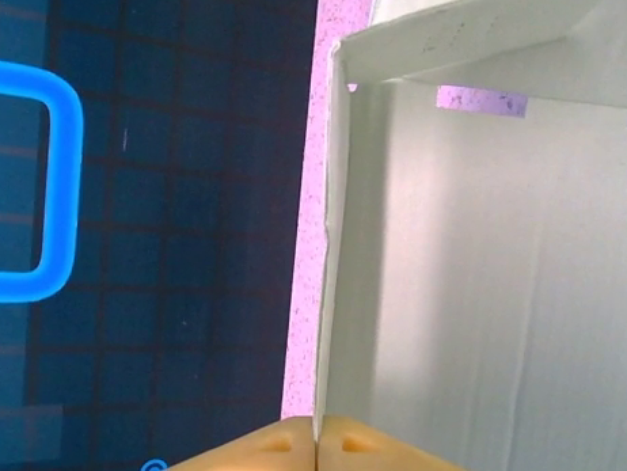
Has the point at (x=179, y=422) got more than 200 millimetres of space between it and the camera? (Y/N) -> Y
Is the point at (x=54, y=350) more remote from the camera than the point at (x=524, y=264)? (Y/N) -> Y
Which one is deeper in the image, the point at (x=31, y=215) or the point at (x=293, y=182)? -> point at (x=293, y=182)
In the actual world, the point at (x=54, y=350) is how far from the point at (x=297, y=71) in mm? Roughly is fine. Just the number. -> 234
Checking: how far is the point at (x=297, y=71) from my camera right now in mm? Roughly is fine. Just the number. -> 360
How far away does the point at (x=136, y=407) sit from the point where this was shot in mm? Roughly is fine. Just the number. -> 328
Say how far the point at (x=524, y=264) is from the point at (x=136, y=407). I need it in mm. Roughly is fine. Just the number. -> 282
